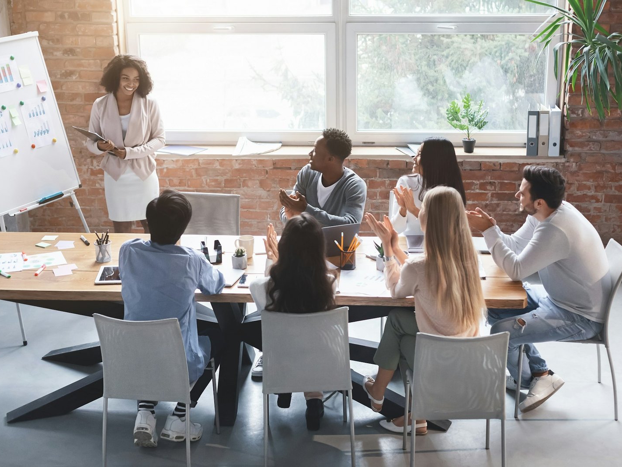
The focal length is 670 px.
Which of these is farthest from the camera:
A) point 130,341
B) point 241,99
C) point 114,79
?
point 241,99

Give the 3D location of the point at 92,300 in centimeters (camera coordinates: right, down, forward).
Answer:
(-107, 33, 330)

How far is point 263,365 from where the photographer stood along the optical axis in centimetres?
266

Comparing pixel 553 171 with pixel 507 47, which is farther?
pixel 507 47

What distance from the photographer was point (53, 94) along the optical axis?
189 inches

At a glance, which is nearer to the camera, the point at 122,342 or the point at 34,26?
the point at 122,342

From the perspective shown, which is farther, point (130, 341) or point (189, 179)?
point (189, 179)

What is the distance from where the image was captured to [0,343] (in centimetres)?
404

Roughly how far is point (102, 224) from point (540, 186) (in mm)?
3768

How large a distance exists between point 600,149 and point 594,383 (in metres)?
2.20

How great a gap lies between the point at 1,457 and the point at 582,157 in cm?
431

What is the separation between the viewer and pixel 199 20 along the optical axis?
17.4 ft

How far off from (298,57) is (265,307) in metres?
3.18

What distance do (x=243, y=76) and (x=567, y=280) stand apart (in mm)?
3298

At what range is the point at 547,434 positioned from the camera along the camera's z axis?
3060mm

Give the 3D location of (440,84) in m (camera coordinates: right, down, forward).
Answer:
(1.04, -1.19, 5.30)

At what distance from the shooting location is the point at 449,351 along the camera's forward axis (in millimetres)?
2422

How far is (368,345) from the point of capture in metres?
3.45

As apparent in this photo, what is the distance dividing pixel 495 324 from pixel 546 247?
0.46 metres

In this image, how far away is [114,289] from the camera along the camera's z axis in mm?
2988

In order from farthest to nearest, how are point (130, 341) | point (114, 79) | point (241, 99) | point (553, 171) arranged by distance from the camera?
point (241, 99) > point (114, 79) > point (553, 171) > point (130, 341)

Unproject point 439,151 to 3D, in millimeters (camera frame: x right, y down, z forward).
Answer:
(692, -440, 3578)

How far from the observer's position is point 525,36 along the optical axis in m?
5.17
